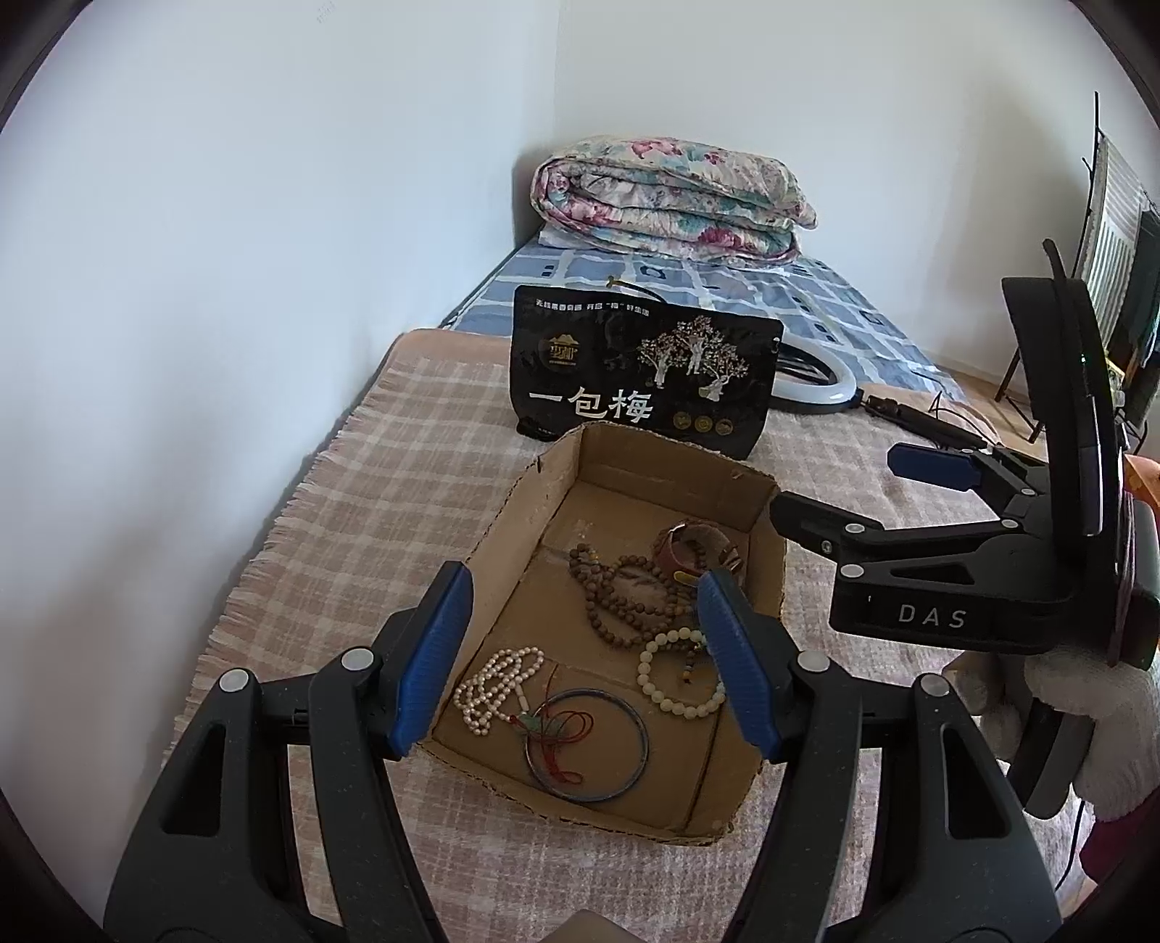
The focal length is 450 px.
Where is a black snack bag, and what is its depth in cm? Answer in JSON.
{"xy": [690, 374], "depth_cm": 38.1}
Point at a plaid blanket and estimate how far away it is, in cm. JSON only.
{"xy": [417, 473], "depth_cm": 37.9}
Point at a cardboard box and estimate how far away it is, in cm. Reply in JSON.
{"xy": [610, 486], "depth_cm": 37.1}
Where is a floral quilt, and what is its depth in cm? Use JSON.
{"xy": [670, 198], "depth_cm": 97.0}
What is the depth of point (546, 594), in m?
0.294
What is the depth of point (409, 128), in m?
0.434
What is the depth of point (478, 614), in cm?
24.9
